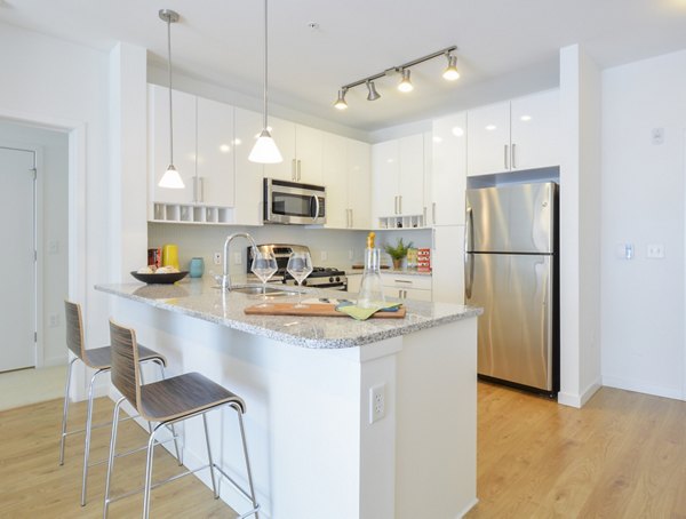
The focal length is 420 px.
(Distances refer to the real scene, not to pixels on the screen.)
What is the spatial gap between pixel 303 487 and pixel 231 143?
291 cm

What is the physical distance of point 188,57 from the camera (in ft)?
10.6

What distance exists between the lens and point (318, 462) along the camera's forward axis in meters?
1.41

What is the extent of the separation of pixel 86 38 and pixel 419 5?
231 centimetres

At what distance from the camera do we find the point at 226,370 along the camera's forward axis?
1893mm

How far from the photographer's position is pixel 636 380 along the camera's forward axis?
3350mm

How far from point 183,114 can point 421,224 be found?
102 inches

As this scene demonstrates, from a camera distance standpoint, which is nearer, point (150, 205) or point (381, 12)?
point (381, 12)

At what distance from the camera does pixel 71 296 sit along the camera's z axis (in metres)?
3.08

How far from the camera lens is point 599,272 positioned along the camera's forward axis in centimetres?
348

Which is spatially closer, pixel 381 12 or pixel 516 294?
pixel 381 12

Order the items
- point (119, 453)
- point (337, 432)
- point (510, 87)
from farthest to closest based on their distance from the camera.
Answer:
point (510, 87), point (119, 453), point (337, 432)

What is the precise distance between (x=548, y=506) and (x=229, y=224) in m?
3.01

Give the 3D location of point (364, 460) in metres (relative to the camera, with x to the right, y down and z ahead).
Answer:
(0.06, 0.61, 1.26)

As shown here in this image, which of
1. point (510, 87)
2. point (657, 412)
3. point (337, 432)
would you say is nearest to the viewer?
point (337, 432)

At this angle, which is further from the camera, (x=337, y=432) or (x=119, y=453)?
(x=119, y=453)

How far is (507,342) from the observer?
3.39m

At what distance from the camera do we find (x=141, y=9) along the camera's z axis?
2.55 metres

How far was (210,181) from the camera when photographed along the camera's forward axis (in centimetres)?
347

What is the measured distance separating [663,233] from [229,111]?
3625 mm

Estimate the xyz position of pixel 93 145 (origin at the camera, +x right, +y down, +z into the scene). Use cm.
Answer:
(-188, -86, 312)

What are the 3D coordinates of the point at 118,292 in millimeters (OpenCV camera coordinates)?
(-1284, 186, 2375)

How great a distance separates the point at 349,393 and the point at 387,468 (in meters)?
0.30
